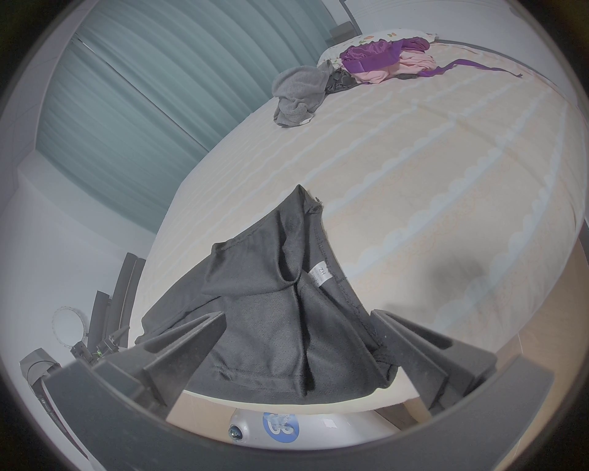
I'm trying to tell which is farther from the camera, the spot at column 371, row 98 or the spot at column 317, row 185. spot at column 371, row 98
Could you estimate how far the spot at column 409, row 162 is from the camera in mm? Just the number. 148
How far off is the spot at column 371, row 98 from the spot at column 419, row 178 in mm? Just the number. 257
How far does the camera sit from the spot at column 429, row 226 in mm? Just the number. 112
Let me know the depth of the spot at column 333, row 152. Measure in mm. Just the number. 225
From this vantage point, how far off is the spot at column 432, row 216 in mm? Just the number. 113
